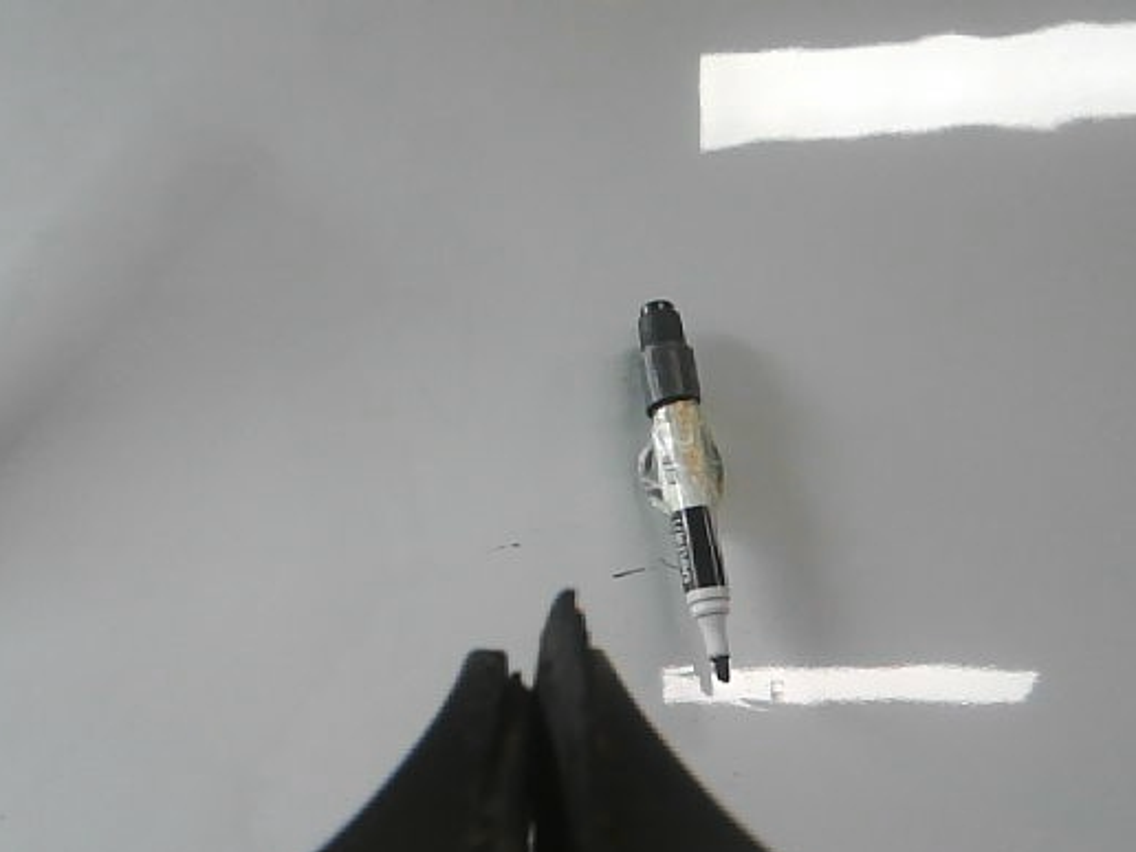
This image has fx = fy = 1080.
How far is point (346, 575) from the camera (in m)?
0.386
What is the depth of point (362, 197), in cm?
42.5
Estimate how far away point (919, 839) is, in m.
0.360
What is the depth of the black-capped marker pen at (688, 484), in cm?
38.1
